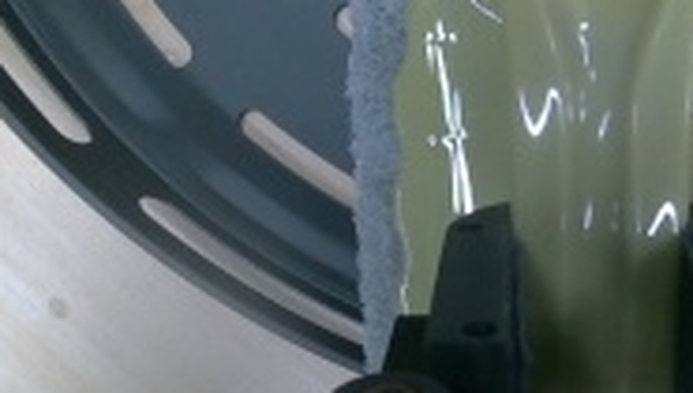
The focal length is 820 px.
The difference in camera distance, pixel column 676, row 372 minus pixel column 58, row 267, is -0.171 meters.
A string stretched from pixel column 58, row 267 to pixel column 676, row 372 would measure 0.211 meters.
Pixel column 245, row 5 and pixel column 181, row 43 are 0.021 meters apart.
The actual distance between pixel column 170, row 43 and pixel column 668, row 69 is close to 0.176 meters.
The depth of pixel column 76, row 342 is 0.267 meters.
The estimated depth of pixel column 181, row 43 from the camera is 0.243 meters.
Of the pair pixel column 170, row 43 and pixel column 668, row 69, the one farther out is pixel column 170, row 43.
